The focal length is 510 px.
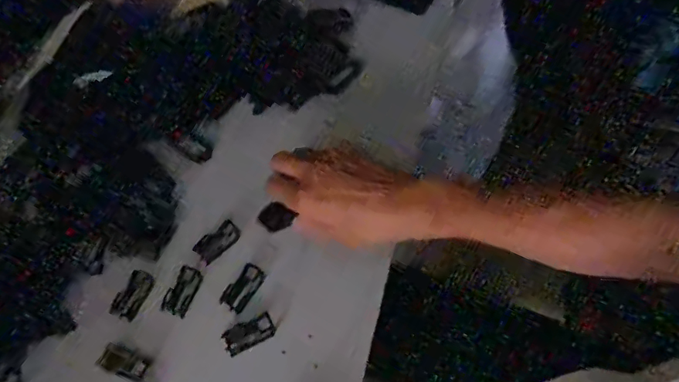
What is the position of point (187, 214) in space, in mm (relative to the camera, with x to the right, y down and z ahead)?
(-142, 22, 473)

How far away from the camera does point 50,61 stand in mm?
441

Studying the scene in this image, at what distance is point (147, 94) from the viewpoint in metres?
0.468

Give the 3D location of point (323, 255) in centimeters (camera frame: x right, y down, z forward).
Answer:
(-1.3, 5.1, 40.6)

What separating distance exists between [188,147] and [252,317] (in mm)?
181

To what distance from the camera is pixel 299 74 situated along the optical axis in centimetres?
47.3

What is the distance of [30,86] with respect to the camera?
1.425 ft

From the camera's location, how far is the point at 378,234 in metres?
0.407

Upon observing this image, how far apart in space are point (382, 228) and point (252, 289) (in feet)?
0.376

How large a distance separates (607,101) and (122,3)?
398mm

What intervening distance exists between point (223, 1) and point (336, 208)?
21.0cm

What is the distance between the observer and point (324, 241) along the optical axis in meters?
0.407

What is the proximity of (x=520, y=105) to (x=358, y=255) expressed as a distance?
0.541ft

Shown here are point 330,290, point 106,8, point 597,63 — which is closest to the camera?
point 597,63

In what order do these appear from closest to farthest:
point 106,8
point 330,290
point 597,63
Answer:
1. point 597,63
2. point 330,290
3. point 106,8

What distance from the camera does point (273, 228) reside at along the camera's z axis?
0.421m

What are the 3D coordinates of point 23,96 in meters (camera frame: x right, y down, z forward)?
(-0.268, -0.080, 0.431)

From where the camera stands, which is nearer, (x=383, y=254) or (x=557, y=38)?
(x=557, y=38)

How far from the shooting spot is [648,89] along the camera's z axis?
0.290 m

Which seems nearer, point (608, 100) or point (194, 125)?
point (608, 100)

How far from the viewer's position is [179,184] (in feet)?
1.563

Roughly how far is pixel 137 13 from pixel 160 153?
0.126 meters
